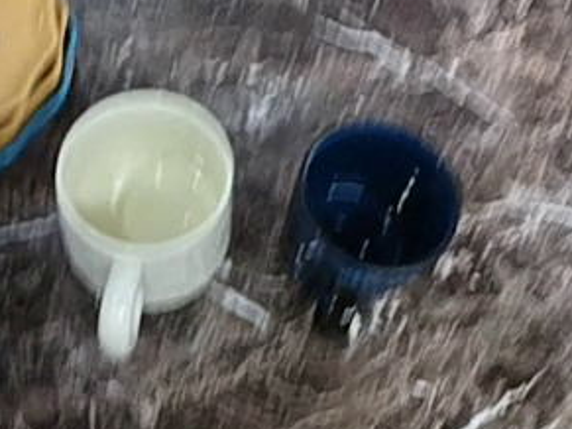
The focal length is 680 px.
Would nudging the cream mug at (x=144, y=191) leftward in the camera's view give it more room from the navy mug at (x=376, y=211)?

yes

To line the navy mug at (x=376, y=211) up vertically with the cream mug at (x=144, y=191) in the picture, must the navy mug at (x=376, y=211) slide to the right?

no

